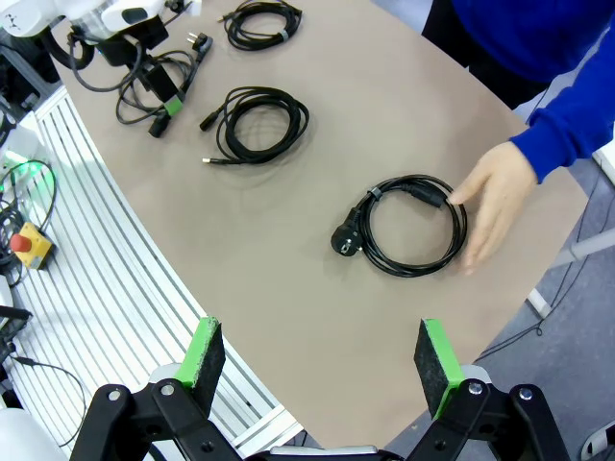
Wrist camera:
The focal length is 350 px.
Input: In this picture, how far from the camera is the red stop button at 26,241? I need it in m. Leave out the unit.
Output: 0.555
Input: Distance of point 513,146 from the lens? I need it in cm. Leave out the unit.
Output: 37.0
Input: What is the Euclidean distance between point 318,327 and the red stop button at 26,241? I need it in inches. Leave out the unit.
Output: 24.4
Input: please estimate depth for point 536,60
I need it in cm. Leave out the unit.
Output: 53.3
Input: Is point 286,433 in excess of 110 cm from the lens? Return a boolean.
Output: False
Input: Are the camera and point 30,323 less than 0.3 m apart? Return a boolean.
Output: False
